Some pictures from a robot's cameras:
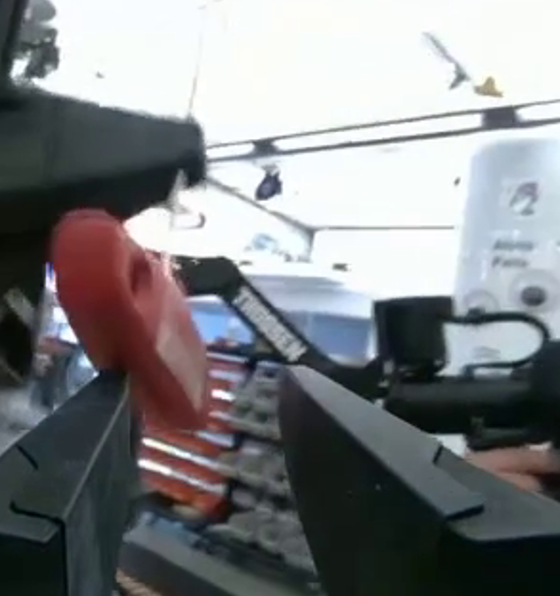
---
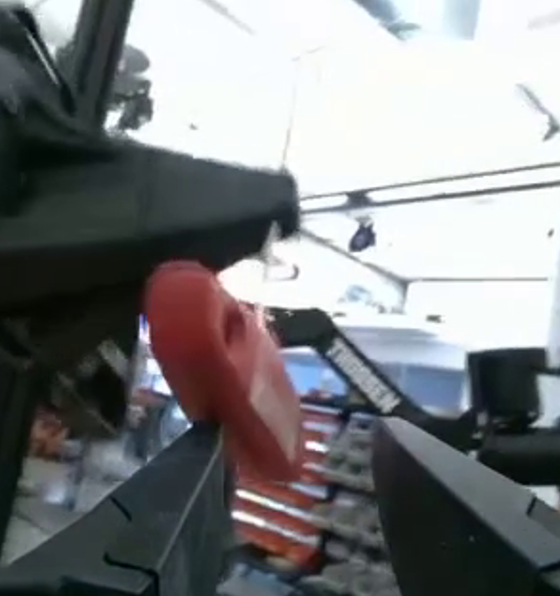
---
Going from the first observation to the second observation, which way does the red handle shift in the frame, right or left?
right
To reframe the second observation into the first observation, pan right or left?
right
